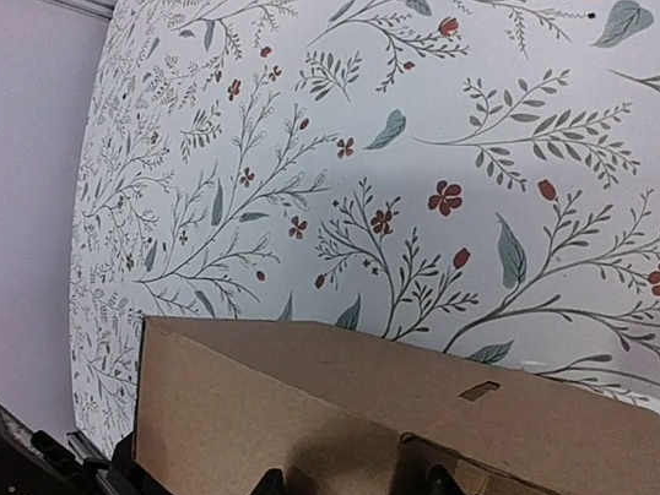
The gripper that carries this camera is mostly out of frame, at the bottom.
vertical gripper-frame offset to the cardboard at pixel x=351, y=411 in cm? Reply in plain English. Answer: 2.3 cm up in the tool frame.
